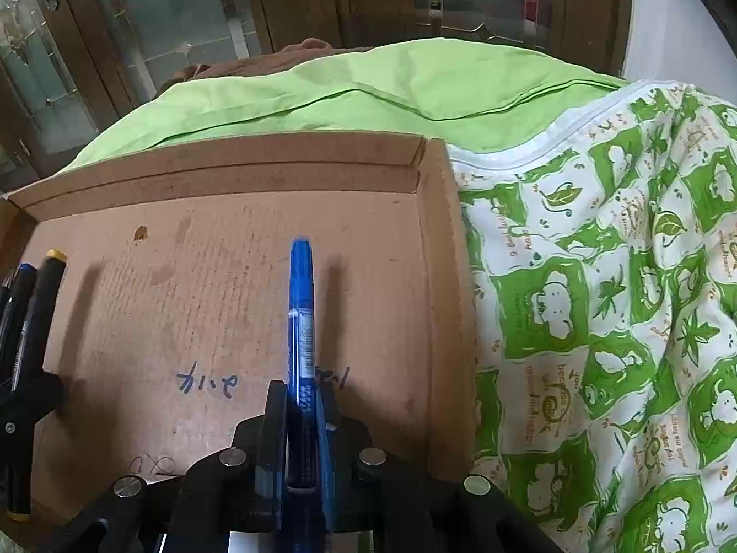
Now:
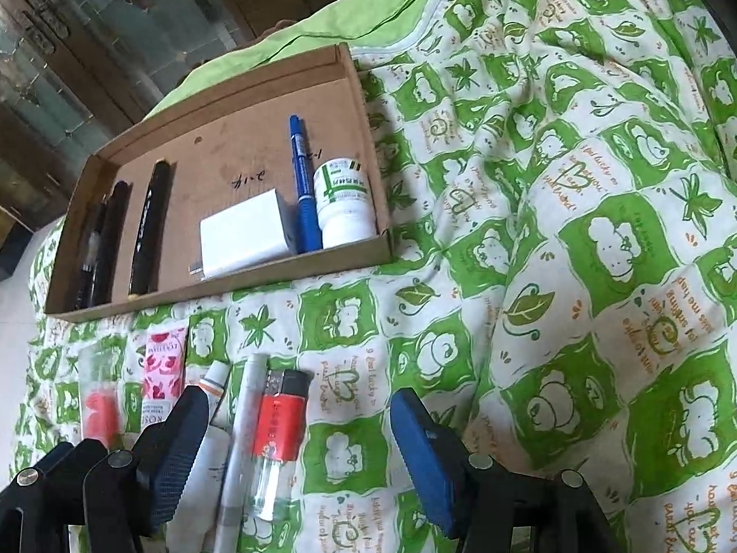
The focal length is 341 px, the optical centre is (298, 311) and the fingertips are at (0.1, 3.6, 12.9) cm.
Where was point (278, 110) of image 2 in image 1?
[281, 219]
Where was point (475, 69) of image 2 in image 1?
[622, 288]
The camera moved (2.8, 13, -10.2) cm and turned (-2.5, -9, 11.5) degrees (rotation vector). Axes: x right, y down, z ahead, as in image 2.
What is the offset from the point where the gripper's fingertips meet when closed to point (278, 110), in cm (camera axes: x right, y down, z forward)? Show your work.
Same point in image 1: (281, 219)
Lens distortion: too large to triangulate
Estimated depth ~ 26.4 cm
Right of the camera ~ -1.8 cm
Down from the camera ~ -17.8 cm
Offset = (right, down, depth) - fingertips = (-1.8, -17.8, 26.4) - (0.1, 3.6, 12.9) = (-1.9, -21.4, 13.5) cm
Between the fingers? no
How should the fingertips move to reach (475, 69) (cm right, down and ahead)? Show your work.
Same point in image 1: (622, 288)
Lens distortion: too large to triangulate
Estimated depth ~ 17.6 cm
Right of the camera ~ 12.9 cm
Down from the camera ~ -17.7 cm
Offset = (right, down, depth) - fingertips = (12.9, -17.7, 17.6) - (0.1, 3.6, 12.9) = (12.8, -21.3, 4.7) cm
Between the fingers? no
